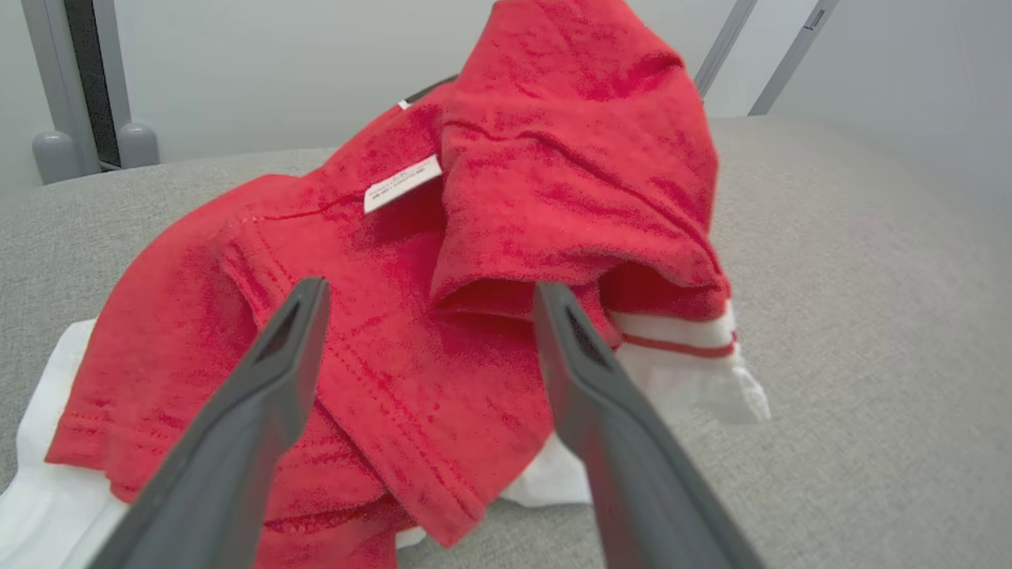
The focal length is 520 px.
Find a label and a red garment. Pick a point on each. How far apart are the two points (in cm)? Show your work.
Label: at (423, 170), depth ≈ 15.8 cm
Red garment: at (564, 133), depth ≈ 14.0 cm
Offset in the image plane ≈ 3.9 cm
Depth offset = 15.8 − 14.0 = 1.8 cm
Total distance = √(offset in the image plane² + depth offset²) = √(3.9² + 1.8²) = 4.3 cm
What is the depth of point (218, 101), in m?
0.603
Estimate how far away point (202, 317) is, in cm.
17.5
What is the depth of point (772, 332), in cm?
32.2
